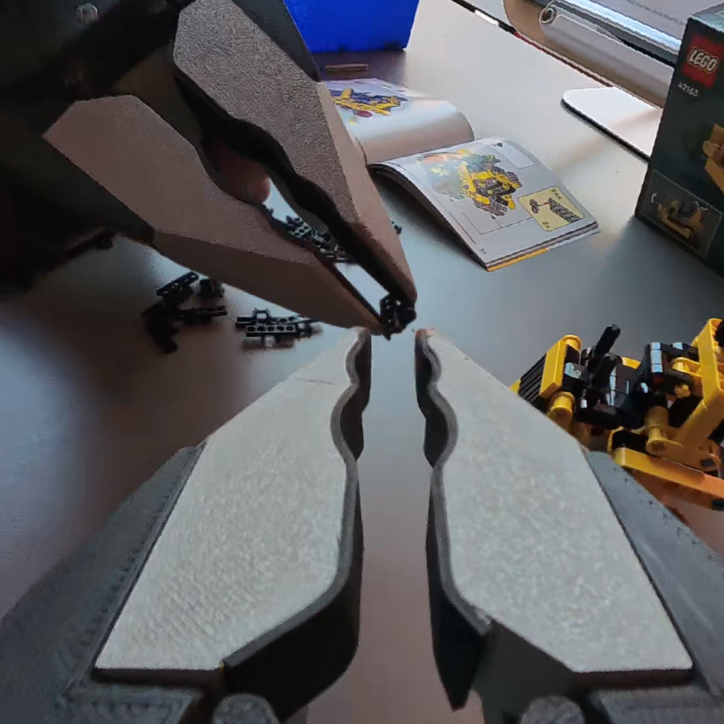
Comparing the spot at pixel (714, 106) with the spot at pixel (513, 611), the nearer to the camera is the spot at pixel (513, 611).
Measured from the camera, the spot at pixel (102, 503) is 8 in away.
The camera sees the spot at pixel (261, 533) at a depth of 3 in.
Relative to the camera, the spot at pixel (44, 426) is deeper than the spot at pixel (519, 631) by 6 in.
